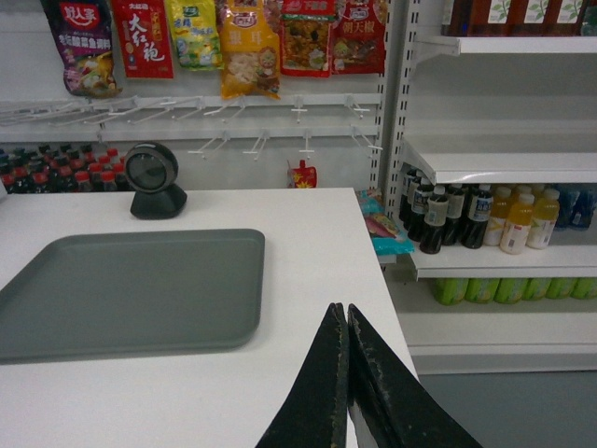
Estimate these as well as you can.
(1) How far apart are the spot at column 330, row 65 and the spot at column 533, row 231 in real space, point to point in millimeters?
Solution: About 764 millimeters, straight-line.
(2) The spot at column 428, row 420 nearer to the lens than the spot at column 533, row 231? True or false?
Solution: true
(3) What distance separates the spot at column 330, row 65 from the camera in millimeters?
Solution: 1070 millimeters or so.
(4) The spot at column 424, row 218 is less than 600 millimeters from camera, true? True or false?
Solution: false
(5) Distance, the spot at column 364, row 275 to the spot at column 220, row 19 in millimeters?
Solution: Roughly 833 millimeters in a straight line.
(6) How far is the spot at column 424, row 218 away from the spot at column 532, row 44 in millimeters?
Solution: Looks like 490 millimeters.
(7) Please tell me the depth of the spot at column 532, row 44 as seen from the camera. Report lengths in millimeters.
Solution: That's 771 millimeters.
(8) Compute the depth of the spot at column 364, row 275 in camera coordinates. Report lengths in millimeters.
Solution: The depth is 547 millimeters.
